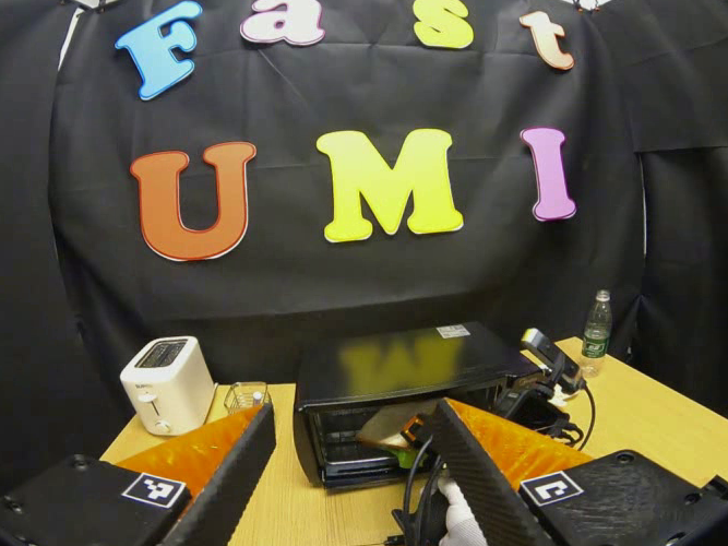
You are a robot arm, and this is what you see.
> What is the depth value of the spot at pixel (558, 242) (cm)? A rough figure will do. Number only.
84
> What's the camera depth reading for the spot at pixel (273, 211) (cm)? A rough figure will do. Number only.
73
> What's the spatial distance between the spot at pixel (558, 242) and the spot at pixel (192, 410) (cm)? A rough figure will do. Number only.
96
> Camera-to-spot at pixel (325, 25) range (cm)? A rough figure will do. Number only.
65
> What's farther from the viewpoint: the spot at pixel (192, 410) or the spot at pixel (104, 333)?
spot at pixel (104, 333)
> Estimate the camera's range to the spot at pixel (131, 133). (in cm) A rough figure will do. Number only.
64
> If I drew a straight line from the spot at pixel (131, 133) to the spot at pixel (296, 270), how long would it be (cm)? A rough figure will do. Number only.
57
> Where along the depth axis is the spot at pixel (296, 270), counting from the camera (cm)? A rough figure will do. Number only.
74
